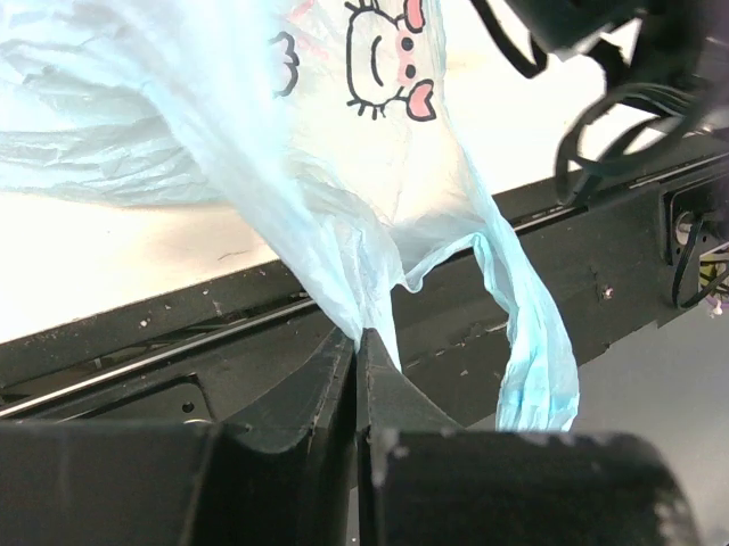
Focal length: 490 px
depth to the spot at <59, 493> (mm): 30
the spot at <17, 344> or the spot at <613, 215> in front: spot at <17, 344>
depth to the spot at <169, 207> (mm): 257
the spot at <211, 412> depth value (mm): 283
